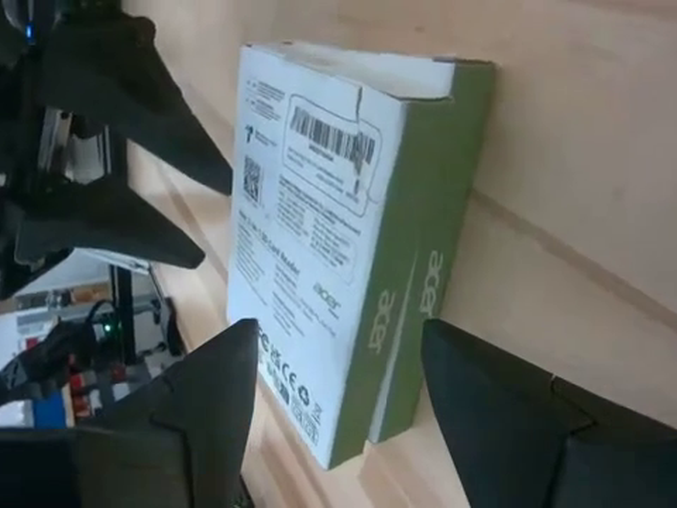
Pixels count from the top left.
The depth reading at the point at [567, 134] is 0.089 m.
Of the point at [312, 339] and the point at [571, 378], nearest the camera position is the point at [571, 378].
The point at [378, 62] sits 0.110 m from the camera.
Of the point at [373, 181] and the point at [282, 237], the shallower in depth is the point at [373, 181].
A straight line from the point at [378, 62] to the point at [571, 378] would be 0.081 m long.
